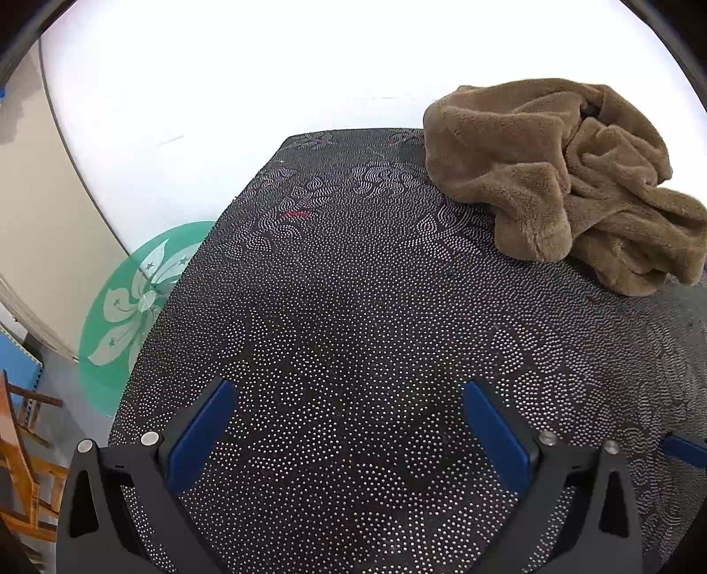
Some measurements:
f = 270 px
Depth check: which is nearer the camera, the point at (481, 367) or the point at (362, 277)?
point at (481, 367)
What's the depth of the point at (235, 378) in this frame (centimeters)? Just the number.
15.5
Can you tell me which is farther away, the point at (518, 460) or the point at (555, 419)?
point at (555, 419)
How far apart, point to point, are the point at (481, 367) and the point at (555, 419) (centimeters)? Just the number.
5.8
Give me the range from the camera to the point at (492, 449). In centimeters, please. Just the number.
8.0
